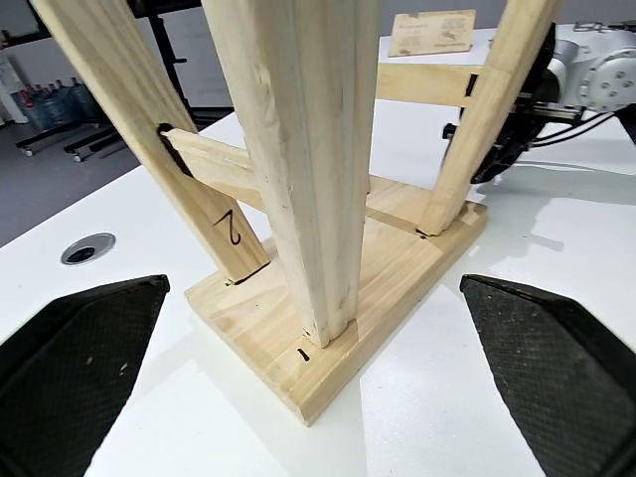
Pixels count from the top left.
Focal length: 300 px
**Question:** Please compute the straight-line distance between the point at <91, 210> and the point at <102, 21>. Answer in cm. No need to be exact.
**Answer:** 34 cm

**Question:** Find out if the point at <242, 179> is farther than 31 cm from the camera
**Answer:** No

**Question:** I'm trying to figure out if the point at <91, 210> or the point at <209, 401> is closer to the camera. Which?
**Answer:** The point at <209, 401>

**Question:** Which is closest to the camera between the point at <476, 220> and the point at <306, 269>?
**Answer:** The point at <306, 269>

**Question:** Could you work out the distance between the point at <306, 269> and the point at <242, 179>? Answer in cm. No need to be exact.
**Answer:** 5 cm

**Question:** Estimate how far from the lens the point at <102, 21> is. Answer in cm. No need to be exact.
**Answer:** 13 cm

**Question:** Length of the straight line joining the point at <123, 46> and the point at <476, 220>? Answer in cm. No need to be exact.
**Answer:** 27 cm

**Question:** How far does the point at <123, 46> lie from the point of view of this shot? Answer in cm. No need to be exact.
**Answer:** 14 cm

